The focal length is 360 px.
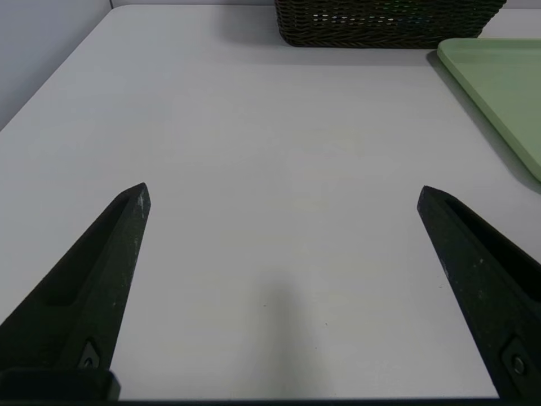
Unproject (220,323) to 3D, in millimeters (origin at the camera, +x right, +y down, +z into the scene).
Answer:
(-26, 62, 184)

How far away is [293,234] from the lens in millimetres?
228

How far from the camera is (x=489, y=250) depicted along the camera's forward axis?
9.2cm

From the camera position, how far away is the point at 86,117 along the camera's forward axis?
0.319 meters

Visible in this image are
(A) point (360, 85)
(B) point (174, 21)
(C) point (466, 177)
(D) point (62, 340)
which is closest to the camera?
(D) point (62, 340)

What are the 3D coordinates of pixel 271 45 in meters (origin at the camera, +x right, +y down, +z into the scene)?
(0.001, -0.190, 0.438)

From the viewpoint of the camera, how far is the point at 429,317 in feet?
0.624

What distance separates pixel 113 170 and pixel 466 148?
0.276m

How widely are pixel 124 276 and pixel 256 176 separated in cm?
17.8

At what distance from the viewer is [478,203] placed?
25.1cm

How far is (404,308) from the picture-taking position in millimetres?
193

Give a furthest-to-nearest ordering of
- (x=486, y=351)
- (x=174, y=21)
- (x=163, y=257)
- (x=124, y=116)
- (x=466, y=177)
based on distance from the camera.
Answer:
(x=174, y=21) > (x=124, y=116) > (x=466, y=177) > (x=163, y=257) > (x=486, y=351)

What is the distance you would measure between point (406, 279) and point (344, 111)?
0.585 feet

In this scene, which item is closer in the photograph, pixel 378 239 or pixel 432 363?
pixel 432 363

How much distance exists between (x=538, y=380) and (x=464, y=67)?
0.401 metres

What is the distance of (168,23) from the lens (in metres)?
0.490

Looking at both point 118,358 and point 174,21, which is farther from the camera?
point 174,21

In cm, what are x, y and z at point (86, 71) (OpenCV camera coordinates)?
(-20.0, -14.2, 38.6)

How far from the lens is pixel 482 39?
0.429 m

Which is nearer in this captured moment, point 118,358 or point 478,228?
point 478,228

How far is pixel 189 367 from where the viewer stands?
0.168 meters

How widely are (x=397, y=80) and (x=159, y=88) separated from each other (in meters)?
0.241

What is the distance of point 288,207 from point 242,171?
50 mm
